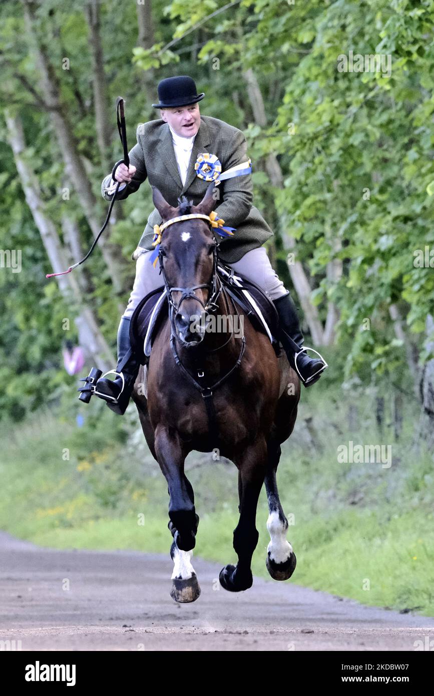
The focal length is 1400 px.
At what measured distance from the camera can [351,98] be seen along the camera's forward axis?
15641 mm

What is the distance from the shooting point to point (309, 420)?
67.9ft

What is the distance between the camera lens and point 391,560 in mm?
13703

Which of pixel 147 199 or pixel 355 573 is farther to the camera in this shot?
pixel 147 199

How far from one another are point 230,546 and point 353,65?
20.6 feet

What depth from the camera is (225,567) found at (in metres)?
10.0

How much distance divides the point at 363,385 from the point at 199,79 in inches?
311

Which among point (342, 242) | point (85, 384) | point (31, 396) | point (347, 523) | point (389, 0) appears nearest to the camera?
point (85, 384)

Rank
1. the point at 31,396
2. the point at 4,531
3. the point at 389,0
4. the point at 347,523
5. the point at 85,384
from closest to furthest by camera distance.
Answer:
the point at 85,384
the point at 389,0
the point at 347,523
the point at 4,531
the point at 31,396

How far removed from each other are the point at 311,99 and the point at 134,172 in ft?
21.8

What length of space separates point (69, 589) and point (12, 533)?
12.3m

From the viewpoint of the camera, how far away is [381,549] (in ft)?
47.3

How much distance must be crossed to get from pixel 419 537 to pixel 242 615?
8.44ft

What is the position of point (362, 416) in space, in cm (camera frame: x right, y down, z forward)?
(204, 96, 1958)

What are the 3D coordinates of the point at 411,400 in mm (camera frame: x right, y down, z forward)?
(2607, 709, 18766)

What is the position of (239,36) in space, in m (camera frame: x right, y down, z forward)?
(0.34, -4.77, 21.41)

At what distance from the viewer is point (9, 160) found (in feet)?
108

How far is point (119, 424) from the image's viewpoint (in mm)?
28031

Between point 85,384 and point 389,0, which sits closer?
point 85,384

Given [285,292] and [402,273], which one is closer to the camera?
[285,292]

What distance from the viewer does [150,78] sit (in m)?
22.5

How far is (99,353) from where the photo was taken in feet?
89.8

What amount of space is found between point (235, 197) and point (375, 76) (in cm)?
481
